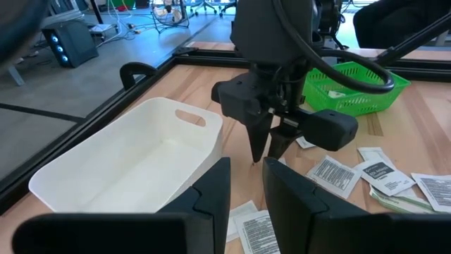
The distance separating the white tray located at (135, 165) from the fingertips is 29.2 cm.
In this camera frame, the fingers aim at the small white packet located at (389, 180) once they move down.
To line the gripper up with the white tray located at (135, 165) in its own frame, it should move 15.4 cm left and 11.9 cm down.
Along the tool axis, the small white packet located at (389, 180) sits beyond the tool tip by 16.4 cm.
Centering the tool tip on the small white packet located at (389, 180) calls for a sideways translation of 20.6 cm right.
